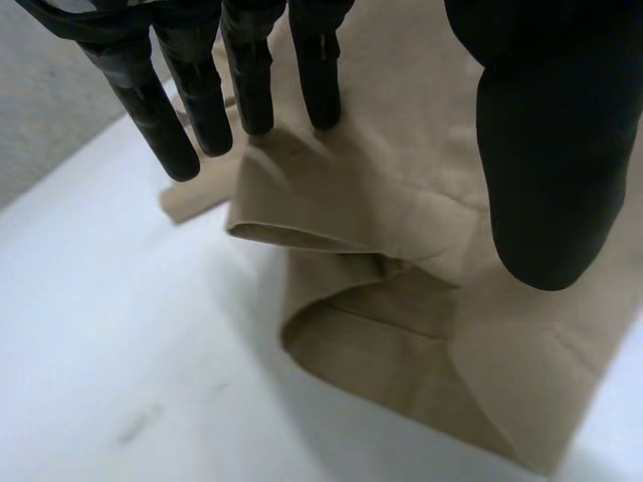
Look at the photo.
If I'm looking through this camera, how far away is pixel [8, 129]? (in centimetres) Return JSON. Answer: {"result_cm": 57.0}
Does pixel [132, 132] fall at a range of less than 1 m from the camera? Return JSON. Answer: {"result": true}
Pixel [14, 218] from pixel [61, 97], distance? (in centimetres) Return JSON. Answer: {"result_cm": 20.1}
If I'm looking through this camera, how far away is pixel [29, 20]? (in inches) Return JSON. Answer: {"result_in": 21.2}
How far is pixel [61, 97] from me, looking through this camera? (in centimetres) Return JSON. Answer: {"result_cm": 59.0}
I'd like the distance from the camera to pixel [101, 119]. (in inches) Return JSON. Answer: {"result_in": 24.8}
